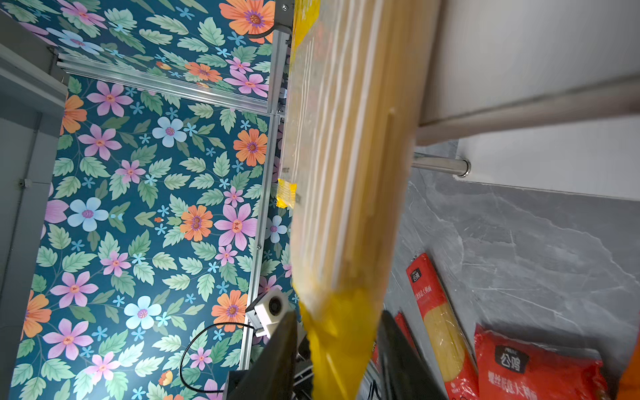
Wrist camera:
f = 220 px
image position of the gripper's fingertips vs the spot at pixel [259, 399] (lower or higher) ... higher
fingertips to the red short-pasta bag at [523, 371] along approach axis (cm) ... 10.2
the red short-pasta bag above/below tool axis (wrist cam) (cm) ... down by 23.0
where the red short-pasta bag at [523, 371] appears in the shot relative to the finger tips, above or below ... below
